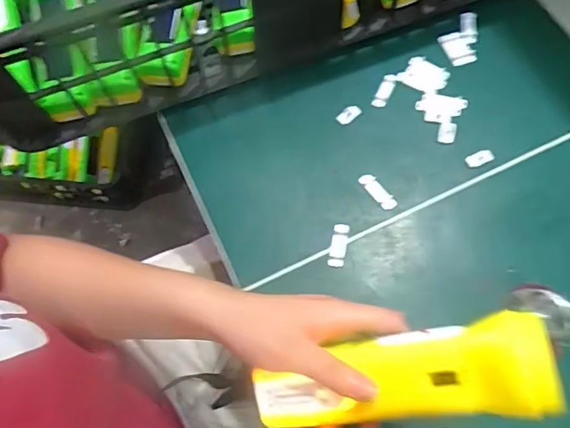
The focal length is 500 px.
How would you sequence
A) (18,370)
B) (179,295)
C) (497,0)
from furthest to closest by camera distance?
(497,0) > (179,295) > (18,370)

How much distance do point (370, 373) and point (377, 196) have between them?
0.650 feet

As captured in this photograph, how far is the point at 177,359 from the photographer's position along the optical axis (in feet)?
1.64

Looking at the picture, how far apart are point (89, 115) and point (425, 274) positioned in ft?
1.09

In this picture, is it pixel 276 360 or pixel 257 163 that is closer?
pixel 276 360

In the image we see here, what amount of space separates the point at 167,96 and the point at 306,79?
5.24 inches

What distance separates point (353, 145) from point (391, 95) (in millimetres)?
64

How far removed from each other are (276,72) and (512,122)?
0.736 ft

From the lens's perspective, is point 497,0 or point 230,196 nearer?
point 230,196

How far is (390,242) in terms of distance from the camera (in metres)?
0.43

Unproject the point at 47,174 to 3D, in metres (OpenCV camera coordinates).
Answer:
(-0.547, -0.092, 1.157)

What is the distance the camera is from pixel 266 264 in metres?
0.42

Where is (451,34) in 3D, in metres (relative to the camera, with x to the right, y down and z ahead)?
(0.165, -0.177, 0.498)

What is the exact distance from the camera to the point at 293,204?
1.454 ft

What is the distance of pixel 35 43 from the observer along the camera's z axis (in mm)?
368

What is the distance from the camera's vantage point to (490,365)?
9.93 inches

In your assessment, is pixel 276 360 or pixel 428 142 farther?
pixel 428 142

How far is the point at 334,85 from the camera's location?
48.2 centimetres

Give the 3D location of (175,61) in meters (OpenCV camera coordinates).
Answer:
(-0.097, -0.136, 0.447)

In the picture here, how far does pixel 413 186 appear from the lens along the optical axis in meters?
0.44

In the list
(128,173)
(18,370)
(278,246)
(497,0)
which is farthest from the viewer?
(128,173)

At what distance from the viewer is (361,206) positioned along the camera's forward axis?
43.8 cm

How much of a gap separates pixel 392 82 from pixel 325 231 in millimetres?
165
